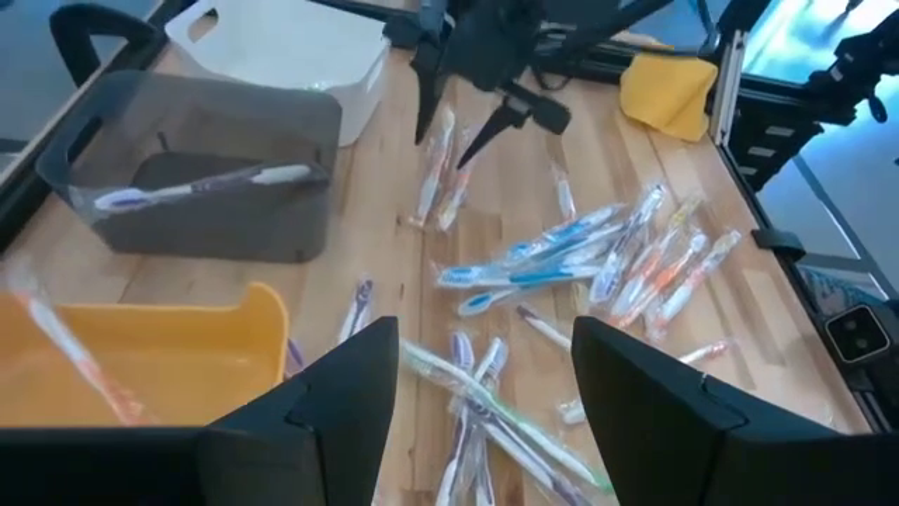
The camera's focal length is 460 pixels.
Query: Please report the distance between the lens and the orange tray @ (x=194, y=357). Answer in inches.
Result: 12.5 inches.
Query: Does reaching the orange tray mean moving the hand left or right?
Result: Left.
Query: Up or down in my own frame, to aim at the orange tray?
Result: Down.
